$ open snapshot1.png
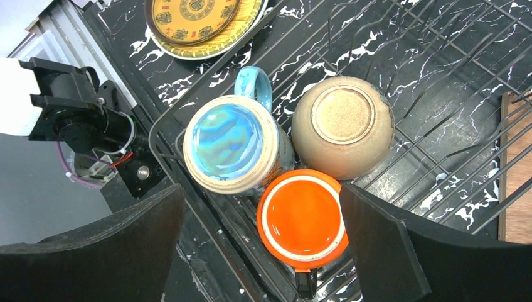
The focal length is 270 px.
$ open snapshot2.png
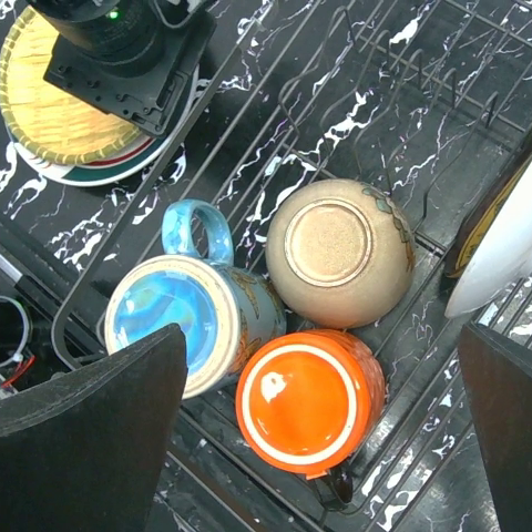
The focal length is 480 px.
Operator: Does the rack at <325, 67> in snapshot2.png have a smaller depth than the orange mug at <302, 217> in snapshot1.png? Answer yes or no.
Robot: no
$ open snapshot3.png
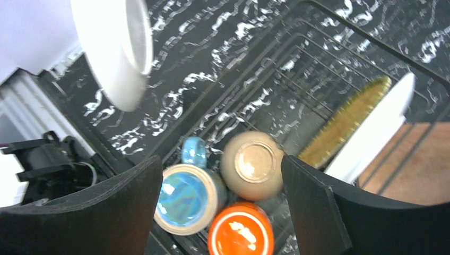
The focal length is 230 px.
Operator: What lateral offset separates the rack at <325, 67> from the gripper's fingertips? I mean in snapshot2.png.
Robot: right by 2 millimetres
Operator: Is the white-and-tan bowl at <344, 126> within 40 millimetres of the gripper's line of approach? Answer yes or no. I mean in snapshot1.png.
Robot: no
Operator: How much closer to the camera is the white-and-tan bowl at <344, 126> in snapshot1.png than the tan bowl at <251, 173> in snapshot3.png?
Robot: 69 millimetres
